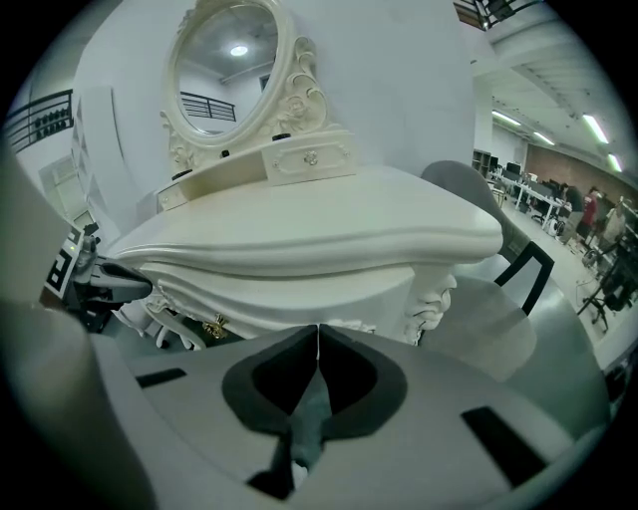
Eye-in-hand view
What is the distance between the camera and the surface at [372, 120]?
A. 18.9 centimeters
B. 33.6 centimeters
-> B
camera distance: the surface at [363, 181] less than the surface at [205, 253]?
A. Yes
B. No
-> B
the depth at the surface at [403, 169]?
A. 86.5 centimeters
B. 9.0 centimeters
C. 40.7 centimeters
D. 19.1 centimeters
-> C
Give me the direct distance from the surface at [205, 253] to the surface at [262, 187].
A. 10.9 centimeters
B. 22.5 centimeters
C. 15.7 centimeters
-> B
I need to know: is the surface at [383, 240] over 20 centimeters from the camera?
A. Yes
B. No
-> B
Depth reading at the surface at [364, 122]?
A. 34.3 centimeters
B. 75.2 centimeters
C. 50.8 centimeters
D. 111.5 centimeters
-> A
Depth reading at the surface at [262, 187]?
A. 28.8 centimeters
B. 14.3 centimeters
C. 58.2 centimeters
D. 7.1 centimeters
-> A
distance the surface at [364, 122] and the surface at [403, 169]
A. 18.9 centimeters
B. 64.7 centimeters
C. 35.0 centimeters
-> A
